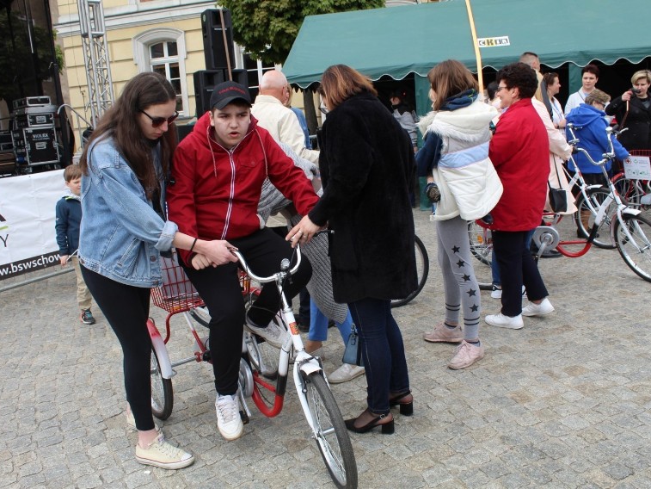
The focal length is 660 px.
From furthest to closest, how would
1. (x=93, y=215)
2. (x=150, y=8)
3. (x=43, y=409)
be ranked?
1. (x=150, y=8)
2. (x=43, y=409)
3. (x=93, y=215)

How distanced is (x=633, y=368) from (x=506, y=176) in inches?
60.0

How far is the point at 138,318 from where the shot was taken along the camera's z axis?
3.26m

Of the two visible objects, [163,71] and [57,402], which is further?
[163,71]

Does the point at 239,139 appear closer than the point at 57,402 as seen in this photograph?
Yes

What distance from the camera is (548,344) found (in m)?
4.69

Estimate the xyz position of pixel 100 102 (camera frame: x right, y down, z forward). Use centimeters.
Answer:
(-531, -336, 1539)

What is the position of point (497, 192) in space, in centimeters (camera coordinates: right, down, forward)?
(115, -35, 439)

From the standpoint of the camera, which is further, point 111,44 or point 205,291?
point 111,44

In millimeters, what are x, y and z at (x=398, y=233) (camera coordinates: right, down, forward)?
(368, -54, 3305)

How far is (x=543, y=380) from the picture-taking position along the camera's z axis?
413 cm

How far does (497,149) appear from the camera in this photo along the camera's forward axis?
182 inches

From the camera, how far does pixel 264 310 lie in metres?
3.54

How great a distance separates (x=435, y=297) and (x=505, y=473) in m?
2.92

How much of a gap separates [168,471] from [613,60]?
9038mm

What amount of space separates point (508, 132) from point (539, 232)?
1.57 meters

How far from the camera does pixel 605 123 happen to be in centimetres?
714

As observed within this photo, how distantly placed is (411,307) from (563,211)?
1593 mm

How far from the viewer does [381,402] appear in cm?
351

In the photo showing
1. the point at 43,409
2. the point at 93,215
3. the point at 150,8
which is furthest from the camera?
the point at 150,8

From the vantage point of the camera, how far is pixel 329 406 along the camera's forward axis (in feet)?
9.52

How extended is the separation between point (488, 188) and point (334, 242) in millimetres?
1499

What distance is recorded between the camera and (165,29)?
20695 millimetres
